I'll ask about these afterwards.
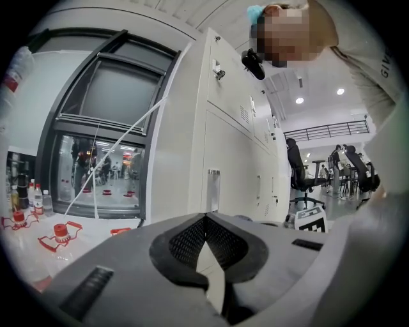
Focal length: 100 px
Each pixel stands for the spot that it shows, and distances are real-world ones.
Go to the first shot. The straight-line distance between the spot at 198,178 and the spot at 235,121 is 23.7 cm.
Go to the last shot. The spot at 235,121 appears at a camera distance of 30.5 cm.
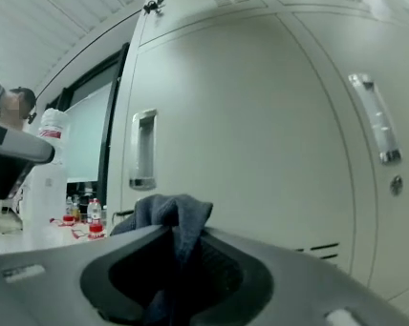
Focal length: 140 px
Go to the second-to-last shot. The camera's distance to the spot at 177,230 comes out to 6.5 cm.
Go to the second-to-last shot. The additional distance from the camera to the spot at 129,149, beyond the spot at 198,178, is 49.1 cm.
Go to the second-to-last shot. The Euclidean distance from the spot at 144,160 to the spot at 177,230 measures 81.8 cm.
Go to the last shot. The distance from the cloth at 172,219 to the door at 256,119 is 12.6 cm.
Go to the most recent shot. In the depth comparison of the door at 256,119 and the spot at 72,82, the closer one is the door at 256,119.
